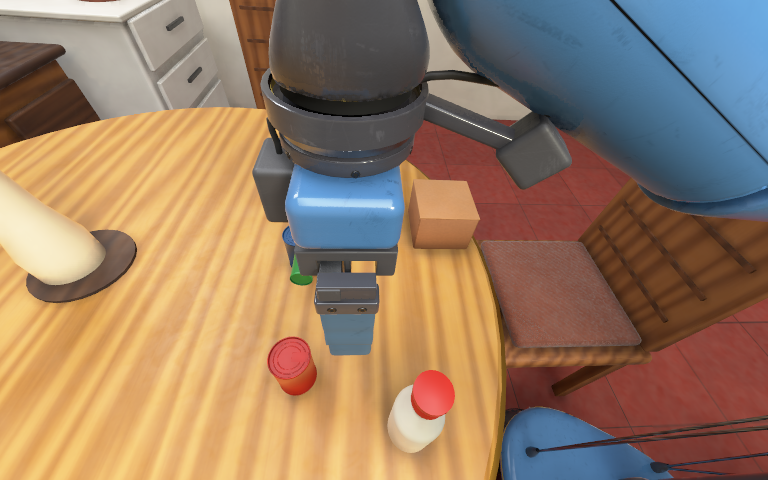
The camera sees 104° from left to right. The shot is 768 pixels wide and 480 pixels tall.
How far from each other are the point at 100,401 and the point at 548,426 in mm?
1134

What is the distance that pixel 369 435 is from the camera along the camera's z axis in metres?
0.458

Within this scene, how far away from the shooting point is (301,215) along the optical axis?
0.120 m

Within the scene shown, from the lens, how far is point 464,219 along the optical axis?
0.634 m

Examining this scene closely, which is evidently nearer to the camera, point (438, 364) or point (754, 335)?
point (438, 364)

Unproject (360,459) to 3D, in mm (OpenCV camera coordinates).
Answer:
(-34, 319, 438)

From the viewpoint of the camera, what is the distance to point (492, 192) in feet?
7.007

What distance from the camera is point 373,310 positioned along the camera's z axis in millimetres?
151

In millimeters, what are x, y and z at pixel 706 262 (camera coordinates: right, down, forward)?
(787, 55, 735)

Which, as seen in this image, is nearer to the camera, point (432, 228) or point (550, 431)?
point (432, 228)

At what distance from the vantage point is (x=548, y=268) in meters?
1.044

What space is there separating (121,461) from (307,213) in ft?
1.806

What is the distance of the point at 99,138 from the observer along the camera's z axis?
0.902 m

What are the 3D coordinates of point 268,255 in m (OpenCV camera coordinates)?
(-0.255, 0.034, 0.664)

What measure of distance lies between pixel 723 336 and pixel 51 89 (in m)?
3.324

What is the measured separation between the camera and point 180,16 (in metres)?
1.743

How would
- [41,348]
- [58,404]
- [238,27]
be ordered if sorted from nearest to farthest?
[58,404] < [41,348] < [238,27]

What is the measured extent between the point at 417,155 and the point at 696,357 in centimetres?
197.0

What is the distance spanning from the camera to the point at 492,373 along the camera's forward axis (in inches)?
20.88

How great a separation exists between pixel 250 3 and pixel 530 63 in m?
1.600

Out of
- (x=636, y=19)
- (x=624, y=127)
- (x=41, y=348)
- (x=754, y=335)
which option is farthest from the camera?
(x=754, y=335)

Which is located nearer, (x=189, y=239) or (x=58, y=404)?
(x=58, y=404)

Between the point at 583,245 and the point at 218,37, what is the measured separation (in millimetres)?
2755
